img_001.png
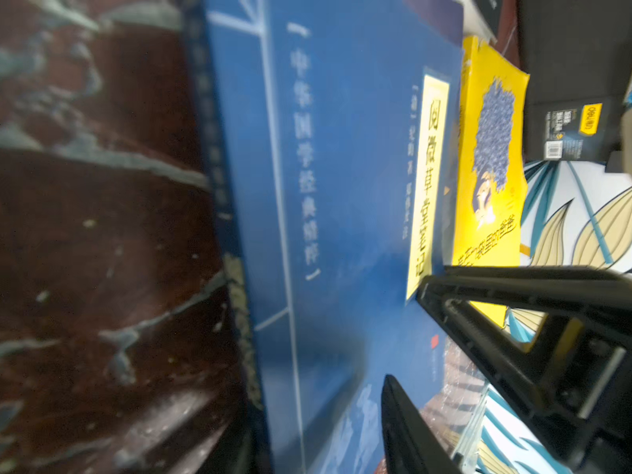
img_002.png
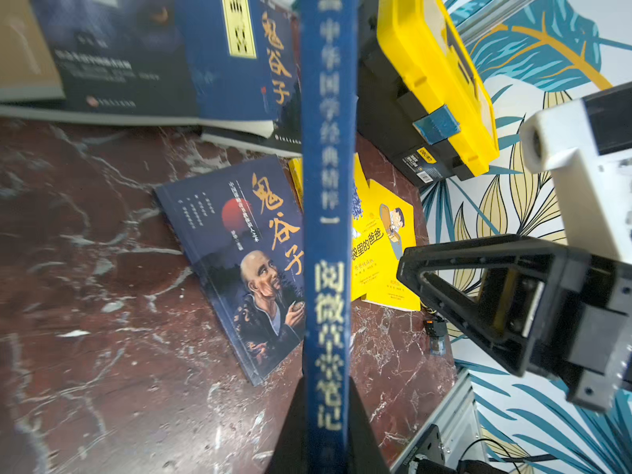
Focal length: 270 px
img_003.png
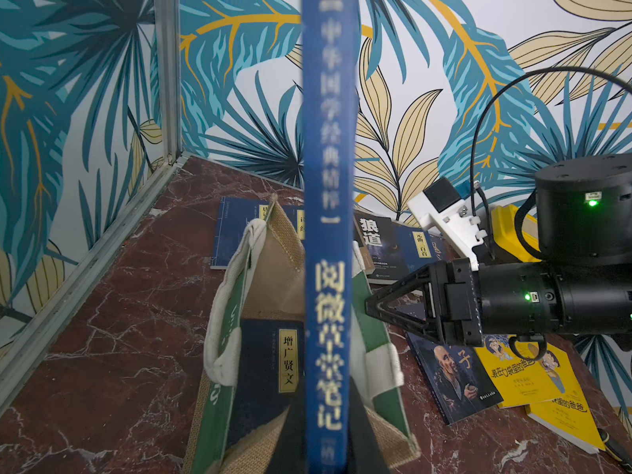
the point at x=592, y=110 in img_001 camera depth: 0.321m
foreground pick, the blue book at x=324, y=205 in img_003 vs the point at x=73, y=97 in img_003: the blue book at x=324, y=205 in img_003
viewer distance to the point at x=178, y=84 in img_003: 0.606m
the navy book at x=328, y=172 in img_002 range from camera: 0.048m
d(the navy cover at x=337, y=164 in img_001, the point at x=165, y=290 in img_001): 0.056m
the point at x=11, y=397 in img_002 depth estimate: 0.183m
